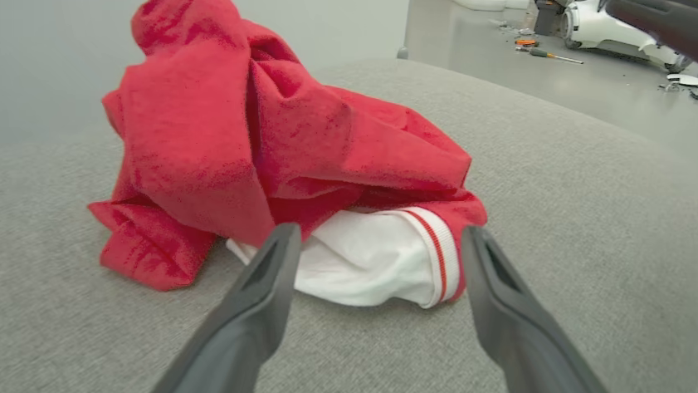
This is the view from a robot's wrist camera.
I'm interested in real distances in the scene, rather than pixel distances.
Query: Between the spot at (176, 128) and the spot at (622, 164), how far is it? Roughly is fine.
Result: Around 39 cm
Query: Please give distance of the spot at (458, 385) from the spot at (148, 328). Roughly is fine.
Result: Around 14 cm
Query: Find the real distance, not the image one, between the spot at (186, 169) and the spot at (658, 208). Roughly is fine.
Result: Around 36 cm
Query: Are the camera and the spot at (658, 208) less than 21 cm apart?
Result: Nope
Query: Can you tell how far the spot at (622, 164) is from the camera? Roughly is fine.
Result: Around 37 cm
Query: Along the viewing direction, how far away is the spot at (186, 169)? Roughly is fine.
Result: Around 16 cm
